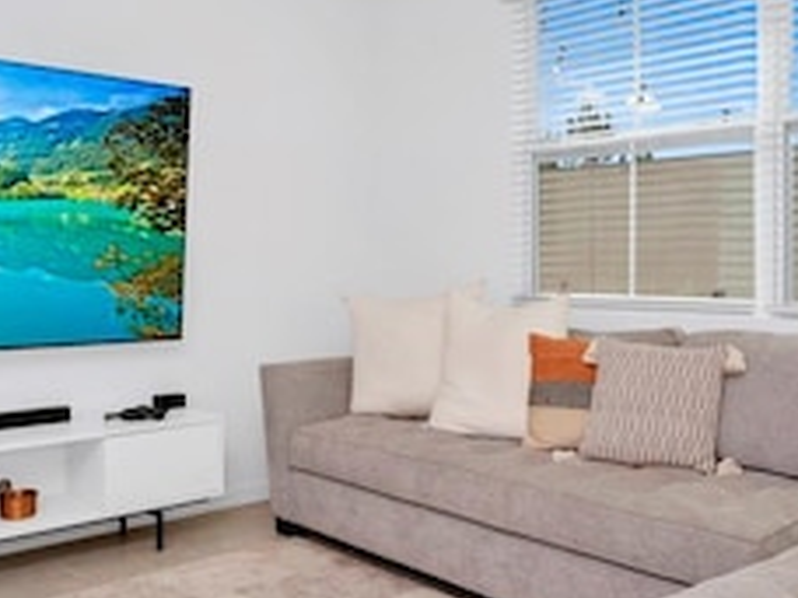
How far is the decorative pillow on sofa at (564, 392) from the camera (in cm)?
325.4
